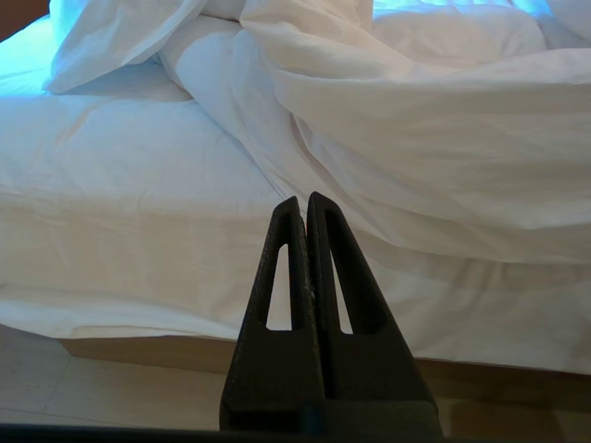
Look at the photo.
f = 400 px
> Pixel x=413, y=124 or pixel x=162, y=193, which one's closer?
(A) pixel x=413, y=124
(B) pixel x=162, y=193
A
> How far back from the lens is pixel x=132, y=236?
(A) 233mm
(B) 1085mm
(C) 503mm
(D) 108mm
C
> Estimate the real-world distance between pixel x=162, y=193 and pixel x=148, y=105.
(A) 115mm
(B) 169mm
B
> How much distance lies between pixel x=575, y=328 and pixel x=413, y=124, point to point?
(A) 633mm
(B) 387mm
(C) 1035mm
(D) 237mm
B
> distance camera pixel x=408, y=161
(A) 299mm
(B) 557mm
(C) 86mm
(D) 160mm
A
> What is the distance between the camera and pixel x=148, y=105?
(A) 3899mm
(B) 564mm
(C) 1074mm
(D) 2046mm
B
